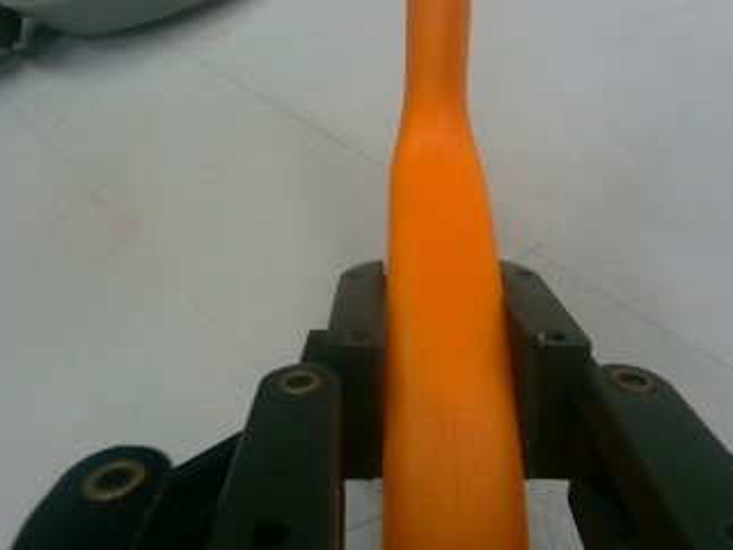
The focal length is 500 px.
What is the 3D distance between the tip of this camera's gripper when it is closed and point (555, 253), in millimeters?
78

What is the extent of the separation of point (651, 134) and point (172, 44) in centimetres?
26.8

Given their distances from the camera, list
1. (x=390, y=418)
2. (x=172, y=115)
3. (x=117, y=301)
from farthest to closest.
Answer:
(x=172, y=115)
(x=117, y=301)
(x=390, y=418)

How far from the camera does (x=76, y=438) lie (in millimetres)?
174

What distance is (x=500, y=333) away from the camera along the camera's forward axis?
87 millimetres

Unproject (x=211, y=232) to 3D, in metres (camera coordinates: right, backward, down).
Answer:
(-0.065, -0.212, -0.018)

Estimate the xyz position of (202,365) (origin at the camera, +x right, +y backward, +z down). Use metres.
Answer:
(-0.057, -0.178, 0.032)

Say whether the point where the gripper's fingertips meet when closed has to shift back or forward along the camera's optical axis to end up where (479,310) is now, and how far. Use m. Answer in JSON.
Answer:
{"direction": "back", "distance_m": 0.023}

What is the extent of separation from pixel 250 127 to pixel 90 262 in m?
0.094

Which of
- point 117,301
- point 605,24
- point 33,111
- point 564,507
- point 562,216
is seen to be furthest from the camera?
point 33,111

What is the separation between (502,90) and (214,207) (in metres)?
0.137

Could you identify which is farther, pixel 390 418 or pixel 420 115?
pixel 420 115

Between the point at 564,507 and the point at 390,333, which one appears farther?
the point at 564,507

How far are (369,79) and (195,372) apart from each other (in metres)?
0.158

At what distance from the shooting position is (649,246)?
162 millimetres

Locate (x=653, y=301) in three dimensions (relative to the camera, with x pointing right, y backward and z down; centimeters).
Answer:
(9.0, -15.2, 0.8)

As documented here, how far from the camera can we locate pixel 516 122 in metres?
0.206

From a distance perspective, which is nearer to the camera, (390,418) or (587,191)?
(390,418)

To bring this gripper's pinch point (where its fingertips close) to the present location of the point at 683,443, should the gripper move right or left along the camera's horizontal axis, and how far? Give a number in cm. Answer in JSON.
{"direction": "right", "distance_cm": 2.3}

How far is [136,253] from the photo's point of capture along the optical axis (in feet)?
0.708

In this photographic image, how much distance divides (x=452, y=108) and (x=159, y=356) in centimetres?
13.4

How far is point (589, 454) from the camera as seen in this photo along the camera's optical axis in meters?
0.070

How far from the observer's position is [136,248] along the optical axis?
0.217 m

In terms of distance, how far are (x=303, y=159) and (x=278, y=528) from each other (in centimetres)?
19.2

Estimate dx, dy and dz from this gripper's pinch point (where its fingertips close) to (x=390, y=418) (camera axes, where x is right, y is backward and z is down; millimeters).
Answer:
(-10, 31, 17)

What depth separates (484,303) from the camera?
0.294ft

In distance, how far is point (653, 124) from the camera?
18.8 centimetres
